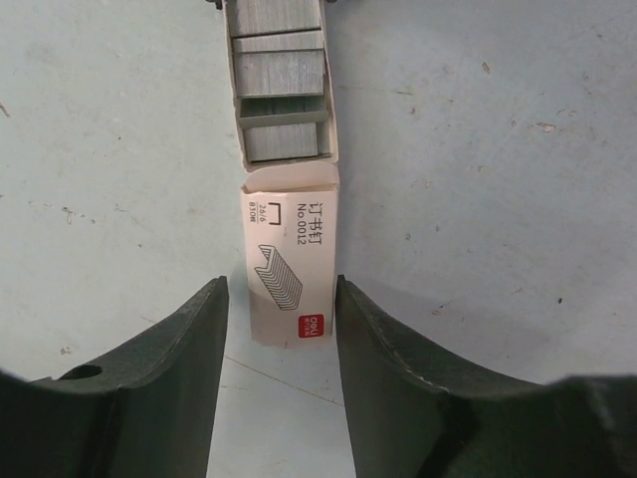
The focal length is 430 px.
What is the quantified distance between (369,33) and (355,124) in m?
0.027

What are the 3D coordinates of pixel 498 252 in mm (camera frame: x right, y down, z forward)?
(64, 5, 161)

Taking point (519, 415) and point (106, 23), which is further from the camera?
point (106, 23)

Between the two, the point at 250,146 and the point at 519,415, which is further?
the point at 250,146

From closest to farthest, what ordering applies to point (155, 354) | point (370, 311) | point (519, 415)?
point (519, 415)
point (155, 354)
point (370, 311)

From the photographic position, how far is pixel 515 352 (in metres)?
0.177

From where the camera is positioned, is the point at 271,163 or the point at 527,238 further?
the point at 527,238

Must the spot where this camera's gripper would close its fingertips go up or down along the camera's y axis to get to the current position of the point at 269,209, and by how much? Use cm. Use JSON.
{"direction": "up", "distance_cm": 2.6}

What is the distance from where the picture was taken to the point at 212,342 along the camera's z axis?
4.30 inches

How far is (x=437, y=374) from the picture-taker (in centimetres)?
7.3

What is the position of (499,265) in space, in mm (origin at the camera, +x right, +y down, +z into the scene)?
(66, 10, 163)

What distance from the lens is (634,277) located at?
6.63 inches

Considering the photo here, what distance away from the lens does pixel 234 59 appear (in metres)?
0.124

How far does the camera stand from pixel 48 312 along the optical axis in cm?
15.5

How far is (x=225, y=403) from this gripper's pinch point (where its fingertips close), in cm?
6.3

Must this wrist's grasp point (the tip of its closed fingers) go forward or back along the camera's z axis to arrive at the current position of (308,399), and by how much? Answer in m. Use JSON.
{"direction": "forward", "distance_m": 0.029}

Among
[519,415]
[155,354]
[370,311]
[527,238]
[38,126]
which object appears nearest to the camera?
[519,415]

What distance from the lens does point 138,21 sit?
0.410ft

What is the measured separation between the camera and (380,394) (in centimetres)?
7.8

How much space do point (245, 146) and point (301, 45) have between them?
0.034 m

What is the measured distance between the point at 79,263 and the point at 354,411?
111mm

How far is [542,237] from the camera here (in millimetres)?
160

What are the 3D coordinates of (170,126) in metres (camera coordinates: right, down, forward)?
(-0.048, -0.036, 0.136)

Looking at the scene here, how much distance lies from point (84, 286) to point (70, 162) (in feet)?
0.151

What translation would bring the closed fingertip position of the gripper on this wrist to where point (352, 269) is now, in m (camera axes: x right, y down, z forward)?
(0.026, -0.006, 0.010)

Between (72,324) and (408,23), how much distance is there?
15.9 centimetres

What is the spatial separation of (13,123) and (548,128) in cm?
17.6
